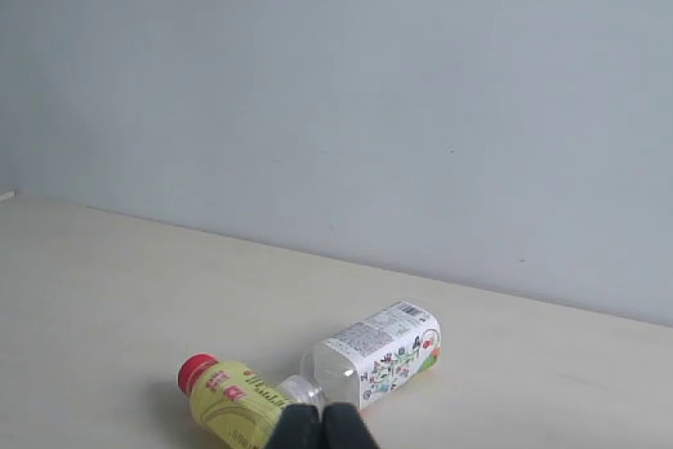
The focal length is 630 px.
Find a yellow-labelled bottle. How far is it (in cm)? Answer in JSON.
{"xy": [234, 403], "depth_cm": 50.9}
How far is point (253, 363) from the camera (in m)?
0.657
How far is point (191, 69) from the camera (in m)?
0.839
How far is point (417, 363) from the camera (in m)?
0.606
